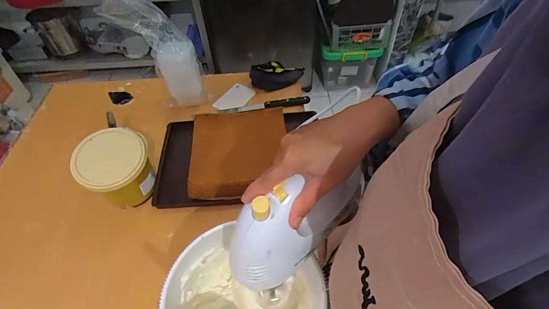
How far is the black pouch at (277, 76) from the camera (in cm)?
86.8
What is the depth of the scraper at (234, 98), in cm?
84.8
